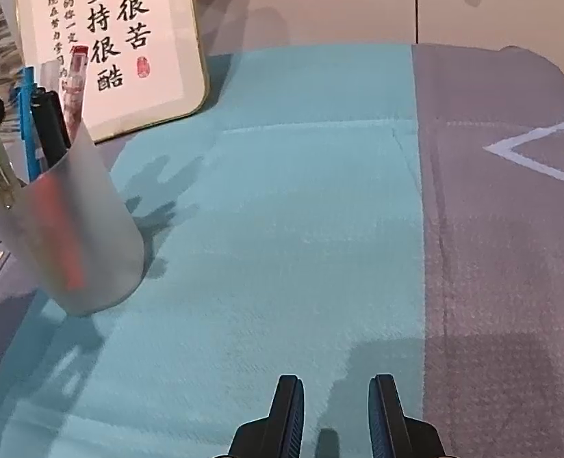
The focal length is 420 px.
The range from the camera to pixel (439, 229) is 9 inches.
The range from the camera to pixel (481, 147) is 11 inches.
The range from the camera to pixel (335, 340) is 8 inches.
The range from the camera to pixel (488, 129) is 11 inches.
